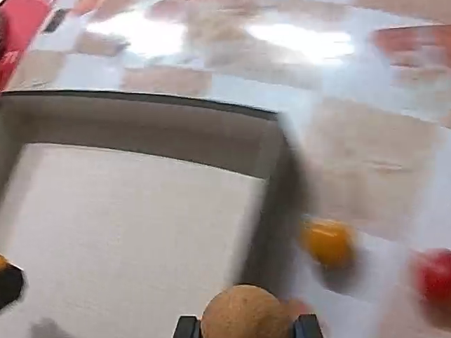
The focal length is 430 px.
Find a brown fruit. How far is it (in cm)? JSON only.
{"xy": [245, 324], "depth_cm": 11.1}
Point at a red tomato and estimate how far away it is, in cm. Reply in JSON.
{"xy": [440, 267], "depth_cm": 15.9}
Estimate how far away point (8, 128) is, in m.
0.27
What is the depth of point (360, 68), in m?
0.21
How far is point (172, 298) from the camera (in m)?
0.21
